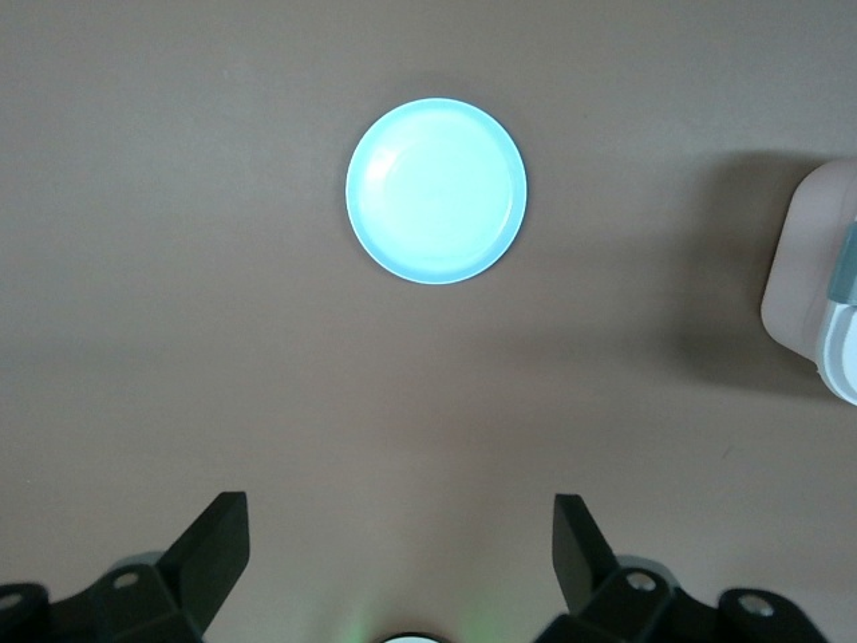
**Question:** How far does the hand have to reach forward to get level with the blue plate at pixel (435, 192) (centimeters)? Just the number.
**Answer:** 39.5

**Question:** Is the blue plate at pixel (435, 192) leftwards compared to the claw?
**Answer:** Nope

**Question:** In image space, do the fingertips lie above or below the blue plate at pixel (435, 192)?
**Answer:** Below

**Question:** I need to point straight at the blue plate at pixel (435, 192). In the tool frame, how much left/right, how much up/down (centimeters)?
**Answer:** right by 1.3, then up by 16.9

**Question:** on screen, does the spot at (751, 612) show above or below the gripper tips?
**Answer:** Below

